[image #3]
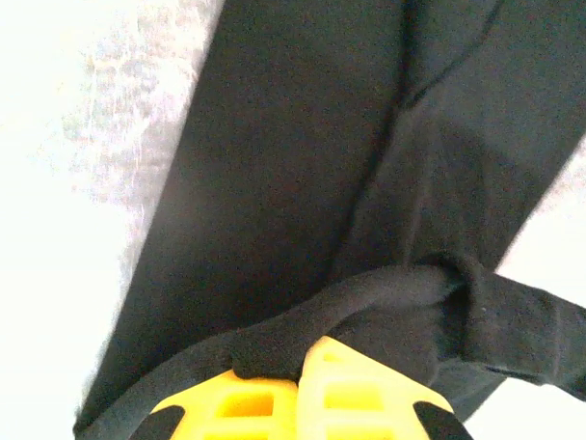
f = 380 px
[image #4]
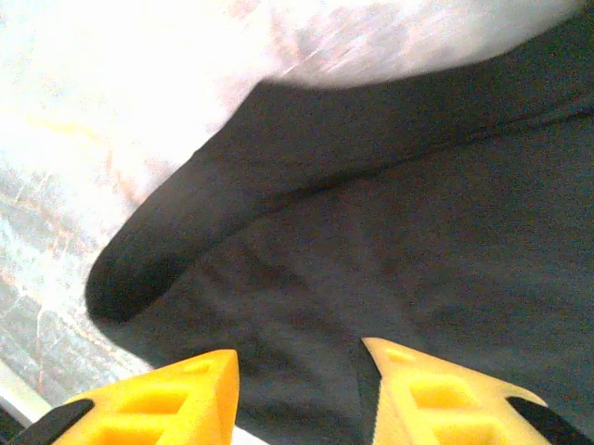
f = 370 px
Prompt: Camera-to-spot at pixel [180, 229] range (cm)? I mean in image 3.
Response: 18.0 cm.

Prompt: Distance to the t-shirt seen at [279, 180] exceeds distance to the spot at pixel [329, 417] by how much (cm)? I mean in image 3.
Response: 13.2 cm.

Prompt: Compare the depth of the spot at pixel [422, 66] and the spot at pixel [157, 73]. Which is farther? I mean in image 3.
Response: The spot at pixel [422, 66].

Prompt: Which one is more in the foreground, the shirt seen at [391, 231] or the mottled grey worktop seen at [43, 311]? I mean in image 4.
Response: The shirt.

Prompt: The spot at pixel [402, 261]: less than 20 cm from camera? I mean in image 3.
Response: No.

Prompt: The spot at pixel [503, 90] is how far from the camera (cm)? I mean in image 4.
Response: 9.6 cm.

